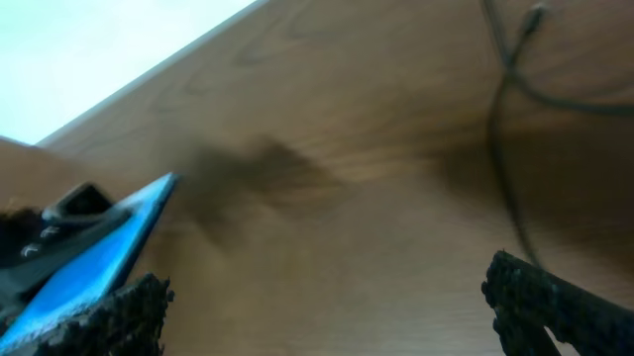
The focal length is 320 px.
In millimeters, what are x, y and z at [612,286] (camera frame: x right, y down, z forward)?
(191, 70, 203)

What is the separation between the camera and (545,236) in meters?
0.229

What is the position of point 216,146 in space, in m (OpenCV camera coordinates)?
(-0.135, -0.041, 0.445)

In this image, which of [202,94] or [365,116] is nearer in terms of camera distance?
[365,116]

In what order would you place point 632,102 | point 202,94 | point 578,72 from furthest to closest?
point 202,94
point 578,72
point 632,102

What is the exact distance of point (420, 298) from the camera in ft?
0.845

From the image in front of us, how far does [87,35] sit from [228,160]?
35.7 cm

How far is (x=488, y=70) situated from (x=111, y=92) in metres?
0.692

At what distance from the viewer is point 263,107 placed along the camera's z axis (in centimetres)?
42.3

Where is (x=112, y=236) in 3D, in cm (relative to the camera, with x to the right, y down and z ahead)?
(-13.7, 4.1, 21.6)

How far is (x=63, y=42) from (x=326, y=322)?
24.33 inches

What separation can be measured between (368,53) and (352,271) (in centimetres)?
23.7

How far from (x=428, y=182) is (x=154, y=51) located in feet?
1.759

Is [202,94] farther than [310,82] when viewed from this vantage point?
Yes

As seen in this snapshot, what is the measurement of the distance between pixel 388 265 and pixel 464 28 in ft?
0.787

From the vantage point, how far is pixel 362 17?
0.385 m

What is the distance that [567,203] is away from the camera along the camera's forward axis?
0.229 metres

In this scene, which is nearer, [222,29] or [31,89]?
[222,29]

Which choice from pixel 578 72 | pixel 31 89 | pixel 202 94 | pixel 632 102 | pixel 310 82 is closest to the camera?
pixel 632 102

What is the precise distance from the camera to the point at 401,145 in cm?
30.7

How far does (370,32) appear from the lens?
37.0 centimetres

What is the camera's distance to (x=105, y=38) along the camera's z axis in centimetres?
53.9

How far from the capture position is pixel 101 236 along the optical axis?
0.221 meters
